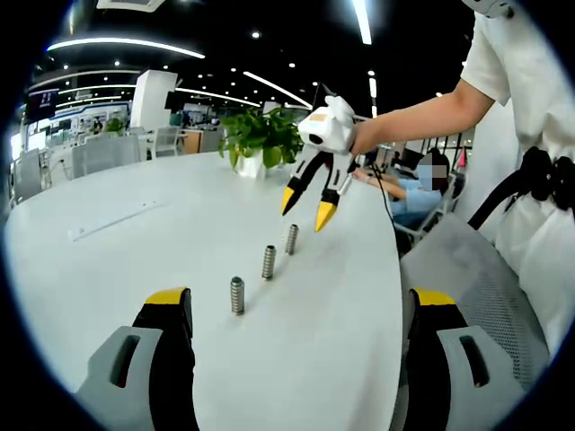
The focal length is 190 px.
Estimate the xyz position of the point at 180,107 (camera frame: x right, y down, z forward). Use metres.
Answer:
(-2.389, -2.147, 2.978)

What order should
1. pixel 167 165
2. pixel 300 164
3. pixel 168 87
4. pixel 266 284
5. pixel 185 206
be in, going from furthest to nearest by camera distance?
pixel 168 87 → pixel 167 165 → pixel 185 206 → pixel 300 164 → pixel 266 284

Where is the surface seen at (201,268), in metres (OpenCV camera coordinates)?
(-0.146, 0.089, 0.261)

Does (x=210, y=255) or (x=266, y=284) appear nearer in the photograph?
(x=266, y=284)

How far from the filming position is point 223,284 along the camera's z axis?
0.244 metres

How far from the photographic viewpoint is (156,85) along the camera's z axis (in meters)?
3.518

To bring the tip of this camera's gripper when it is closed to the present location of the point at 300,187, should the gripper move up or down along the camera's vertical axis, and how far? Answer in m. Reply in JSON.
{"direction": "up", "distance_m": 0.099}

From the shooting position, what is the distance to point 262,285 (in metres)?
0.260

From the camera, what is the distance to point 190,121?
198.71 inches

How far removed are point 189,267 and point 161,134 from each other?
9.958 feet

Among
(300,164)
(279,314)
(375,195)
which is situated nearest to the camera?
(279,314)

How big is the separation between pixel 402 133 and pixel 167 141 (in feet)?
10.581

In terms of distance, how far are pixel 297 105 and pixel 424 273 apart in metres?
6.514

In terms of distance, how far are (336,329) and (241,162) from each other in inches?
27.38

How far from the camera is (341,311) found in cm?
23.7

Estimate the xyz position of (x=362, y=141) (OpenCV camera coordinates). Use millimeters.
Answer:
(111, -116, 289)

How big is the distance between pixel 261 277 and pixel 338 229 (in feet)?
0.850

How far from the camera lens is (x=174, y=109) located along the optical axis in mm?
2891

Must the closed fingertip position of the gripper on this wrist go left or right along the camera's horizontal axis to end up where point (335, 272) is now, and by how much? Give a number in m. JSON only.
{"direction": "right", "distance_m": 0.067}

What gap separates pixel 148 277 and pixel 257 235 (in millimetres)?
227

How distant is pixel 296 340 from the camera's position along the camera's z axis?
18.5 centimetres

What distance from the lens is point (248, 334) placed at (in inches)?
7.13

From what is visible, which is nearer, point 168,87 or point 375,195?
point 375,195

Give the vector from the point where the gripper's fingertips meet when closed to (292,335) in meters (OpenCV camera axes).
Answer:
(-0.007, 0.089, 0.076)

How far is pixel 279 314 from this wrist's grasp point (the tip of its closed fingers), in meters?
0.129

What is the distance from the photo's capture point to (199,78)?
4.412 meters

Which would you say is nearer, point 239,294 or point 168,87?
point 239,294
